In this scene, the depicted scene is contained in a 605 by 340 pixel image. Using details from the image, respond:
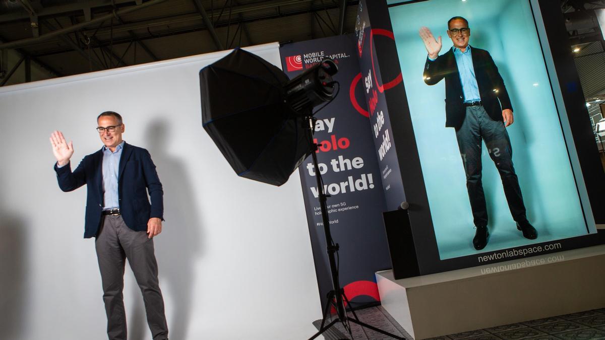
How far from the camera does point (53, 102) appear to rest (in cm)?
327

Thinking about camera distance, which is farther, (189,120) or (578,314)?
(189,120)

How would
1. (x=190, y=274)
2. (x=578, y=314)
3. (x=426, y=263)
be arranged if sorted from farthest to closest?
(x=190, y=274) → (x=426, y=263) → (x=578, y=314)

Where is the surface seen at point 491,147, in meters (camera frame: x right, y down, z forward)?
(1.26, -0.15, 2.43)

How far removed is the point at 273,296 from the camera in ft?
9.86

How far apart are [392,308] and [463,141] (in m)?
1.20

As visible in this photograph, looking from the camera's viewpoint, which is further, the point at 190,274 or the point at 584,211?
the point at 190,274

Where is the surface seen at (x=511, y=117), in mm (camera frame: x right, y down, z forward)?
(1414, -354, 2475)

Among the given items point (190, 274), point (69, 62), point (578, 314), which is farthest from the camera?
point (69, 62)

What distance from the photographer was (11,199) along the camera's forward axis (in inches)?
124

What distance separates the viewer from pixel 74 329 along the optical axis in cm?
297

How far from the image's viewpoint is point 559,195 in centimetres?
243

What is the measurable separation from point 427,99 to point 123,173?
2173mm

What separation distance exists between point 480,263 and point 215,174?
2146 millimetres

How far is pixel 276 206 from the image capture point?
10.3 feet

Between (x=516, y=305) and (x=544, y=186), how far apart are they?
0.95 metres

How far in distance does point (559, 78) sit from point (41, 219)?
416 centimetres

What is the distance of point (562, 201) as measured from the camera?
2.42m

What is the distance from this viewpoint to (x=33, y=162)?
126 inches

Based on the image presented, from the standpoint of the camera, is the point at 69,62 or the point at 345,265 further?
the point at 69,62

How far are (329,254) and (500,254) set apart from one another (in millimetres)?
1293

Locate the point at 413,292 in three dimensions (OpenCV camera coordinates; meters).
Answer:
(0.58, 0.64, 1.91)

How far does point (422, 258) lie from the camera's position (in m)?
2.34
